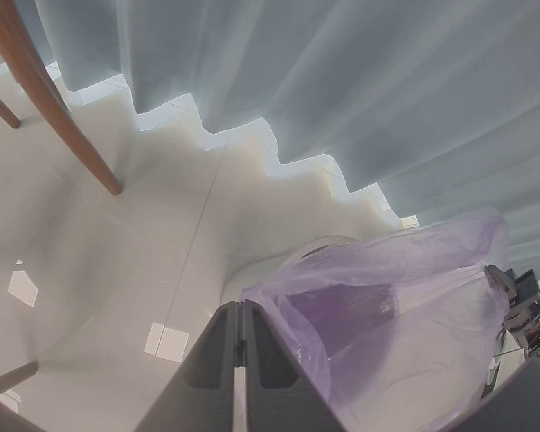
Point [356, 179] and point [92, 161]: distance? Use millimetres. -> 572
Is distance camera to point [270, 61] smaller than 720 millimeters? -> Yes
Need the farther of point [284, 243] and point [420, 220] from the camera. -> point [420, 220]
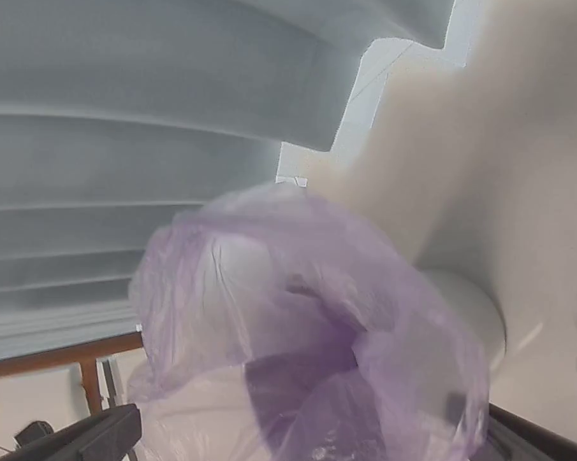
Point [536, 10] and point [565, 348]: distance? Use millimetres. -> 377
Is distance camera to point [498, 49] smaller than 740 millimeters? -> Yes
Need the farther of point [210, 185] and point [129, 107] from the camera. -> point [210, 185]
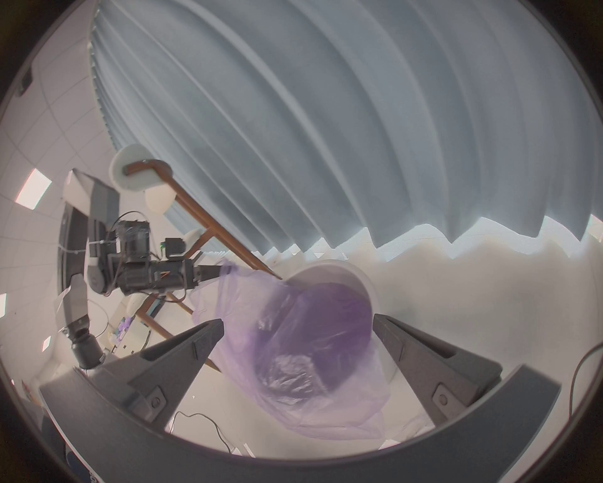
Point [333, 233] and point [253, 147]: distance? Use millimetres. -> 384
Is distance camera to point [333, 233] smaller than 260 millimeters? -> No
Need the farther of point [299, 255] and point [293, 169] from the camera. -> point [299, 255]
